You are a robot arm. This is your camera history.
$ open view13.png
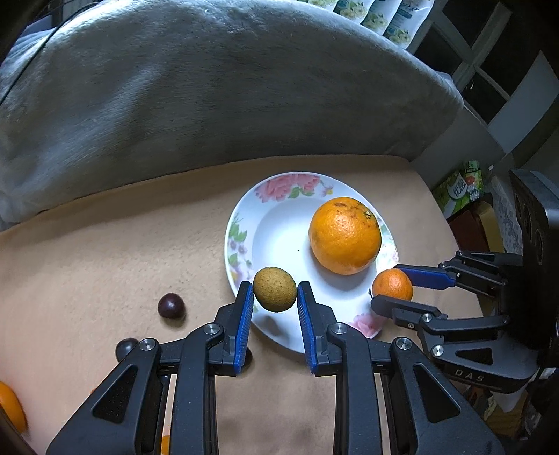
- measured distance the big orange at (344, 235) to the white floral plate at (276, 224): 6.9 cm
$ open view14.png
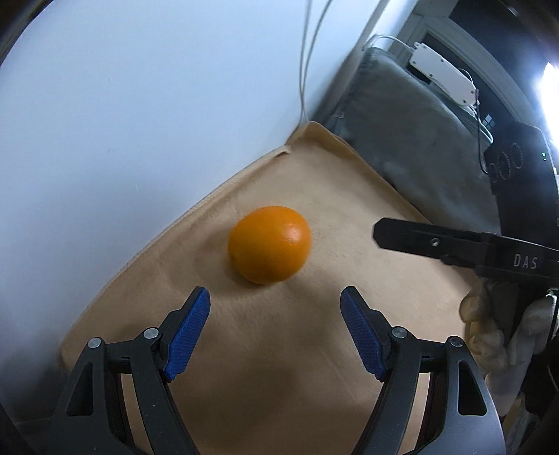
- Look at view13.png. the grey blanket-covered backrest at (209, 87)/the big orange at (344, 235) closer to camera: the grey blanket-covered backrest
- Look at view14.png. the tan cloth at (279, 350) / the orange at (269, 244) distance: 9.1 cm
